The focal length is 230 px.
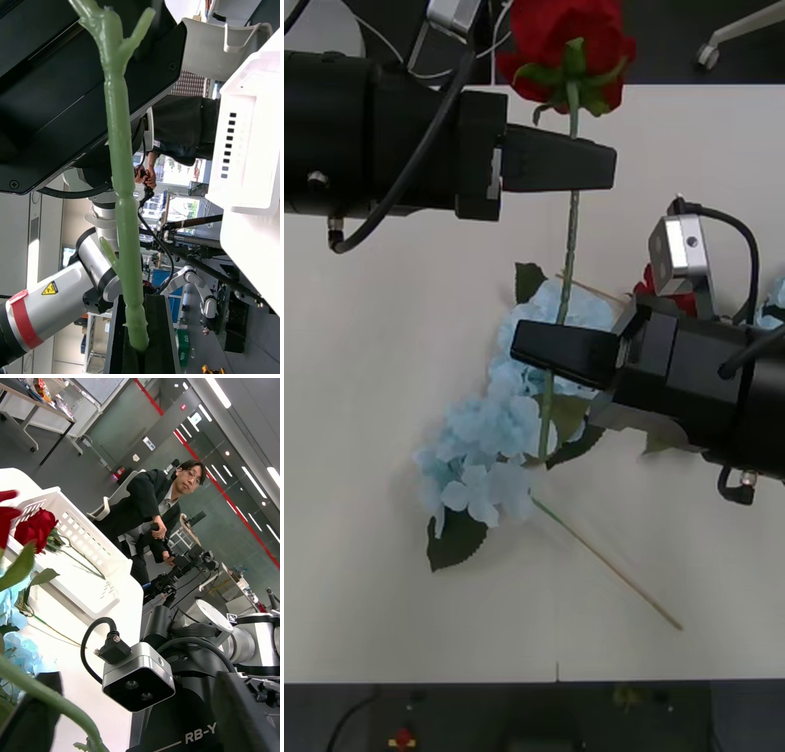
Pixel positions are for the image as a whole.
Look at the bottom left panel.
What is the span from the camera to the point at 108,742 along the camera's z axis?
458 mm

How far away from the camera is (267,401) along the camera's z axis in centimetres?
383.8

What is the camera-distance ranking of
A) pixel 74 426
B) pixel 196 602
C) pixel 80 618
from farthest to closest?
1. pixel 74 426
2. pixel 80 618
3. pixel 196 602

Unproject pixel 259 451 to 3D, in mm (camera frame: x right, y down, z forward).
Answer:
(2451, -2303, 4604)

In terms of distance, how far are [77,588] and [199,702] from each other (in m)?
0.559

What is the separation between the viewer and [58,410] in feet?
7.487

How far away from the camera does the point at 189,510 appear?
526.8cm

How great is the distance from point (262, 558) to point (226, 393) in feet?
11.450

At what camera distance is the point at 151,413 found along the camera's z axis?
491.2cm

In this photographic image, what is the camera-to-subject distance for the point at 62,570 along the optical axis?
67.8 centimetres

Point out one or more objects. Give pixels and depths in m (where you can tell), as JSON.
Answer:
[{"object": "white box", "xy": [87, 547], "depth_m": 0.825}, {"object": "stem", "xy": [52, 702]}]

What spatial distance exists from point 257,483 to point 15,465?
4.635 meters

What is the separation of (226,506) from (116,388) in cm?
323.7

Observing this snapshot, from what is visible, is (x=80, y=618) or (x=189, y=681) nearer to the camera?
(x=189, y=681)

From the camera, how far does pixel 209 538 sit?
5.372 meters

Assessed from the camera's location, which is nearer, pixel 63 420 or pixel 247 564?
pixel 63 420

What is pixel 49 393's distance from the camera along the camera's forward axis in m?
2.260

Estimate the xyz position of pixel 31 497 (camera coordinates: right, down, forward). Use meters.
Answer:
(-0.278, -0.175, 0.589)
